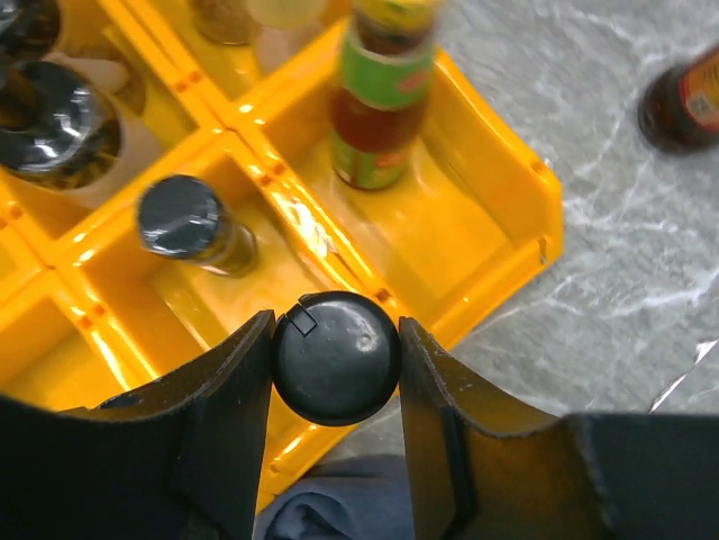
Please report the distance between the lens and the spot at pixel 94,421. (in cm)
Approximately 4.6 centimetres.
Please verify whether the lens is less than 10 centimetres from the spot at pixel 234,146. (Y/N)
N.
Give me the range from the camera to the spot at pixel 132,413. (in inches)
It's 2.6 inches away.
